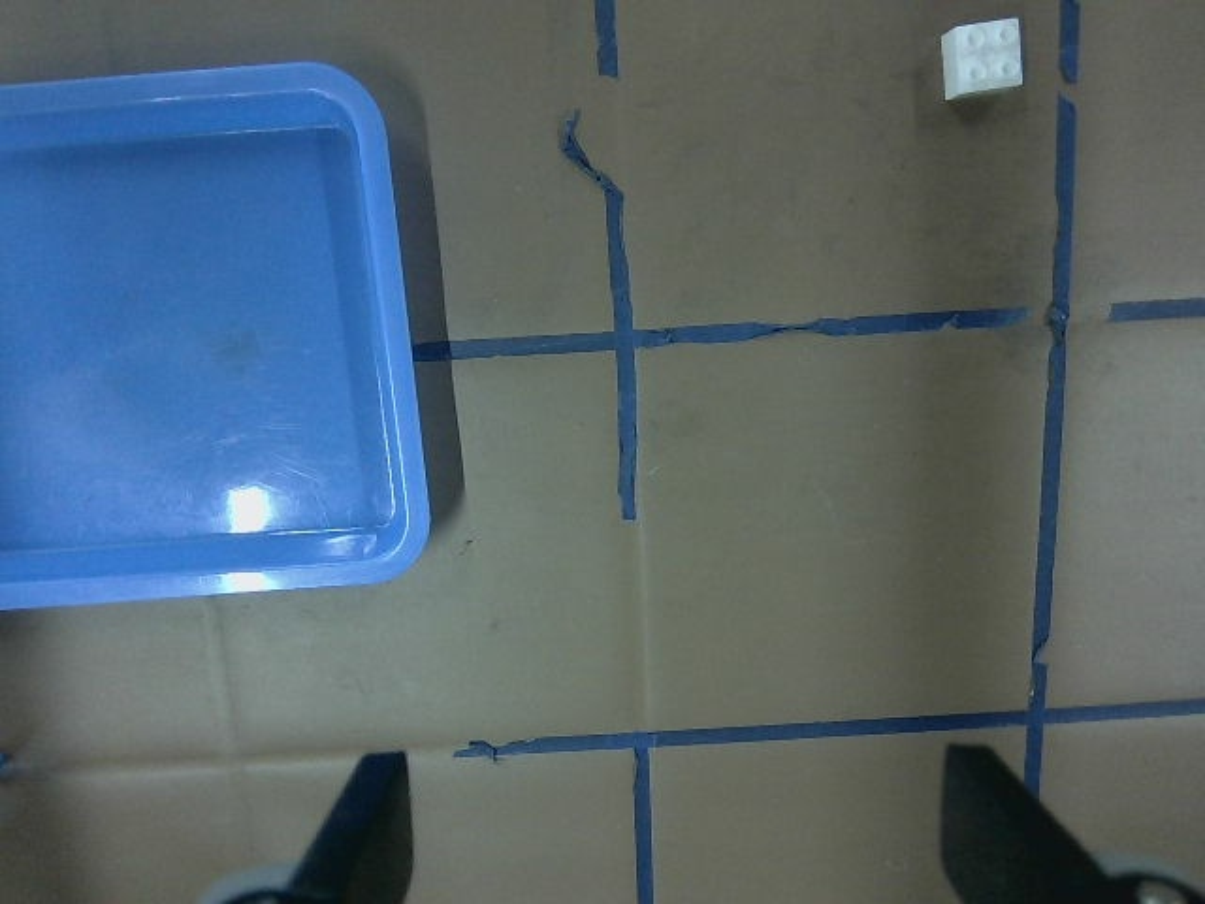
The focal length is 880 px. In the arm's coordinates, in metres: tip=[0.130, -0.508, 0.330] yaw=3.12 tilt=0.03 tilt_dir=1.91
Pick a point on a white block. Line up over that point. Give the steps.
White block: pixel (981, 51)
Where the gripper would land: (622, 473)
Offset right in the picture ≈ 0.178 m
Offset up in the picture ≈ 0.209 m
Picture right, in the arm's axes = (cos(yaw), sin(yaw)) = (cos(3.12), sin(3.12)) = (-1.000, 0.022)
Picture up, in the arm's axes = (-sin(yaw), cos(yaw)) = (-0.022, -1.000)
Move = offset right × picture right + offset up × picture up = 0.178 × (-1.000, 0.022) + 0.209 × (-0.022, -1.000) = (-0.183, -0.205) m
Goal = tip + move = (0.130, -0.508) + (-0.183, -0.205) = (-0.053, -0.713) m
Distance to move = √((-0.183)² + (-0.205)²) = 0.275 m
Lined up before the move (within 0.02 m)? 0.275 ≥ 0.02, so no
